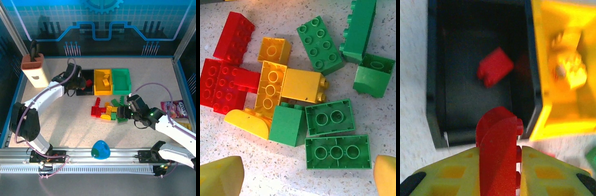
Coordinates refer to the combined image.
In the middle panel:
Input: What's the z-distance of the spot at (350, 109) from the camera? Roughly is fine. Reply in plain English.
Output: Depth: 18 cm.
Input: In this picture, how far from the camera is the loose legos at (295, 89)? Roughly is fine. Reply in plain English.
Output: About 20 cm from the camera.
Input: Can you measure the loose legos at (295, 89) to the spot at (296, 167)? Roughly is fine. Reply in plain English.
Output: About 9 cm apart.
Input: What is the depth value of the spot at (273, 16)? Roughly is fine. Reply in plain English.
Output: 26 cm, roughly.
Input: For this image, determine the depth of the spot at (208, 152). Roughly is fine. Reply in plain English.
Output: Close to 26 cm.
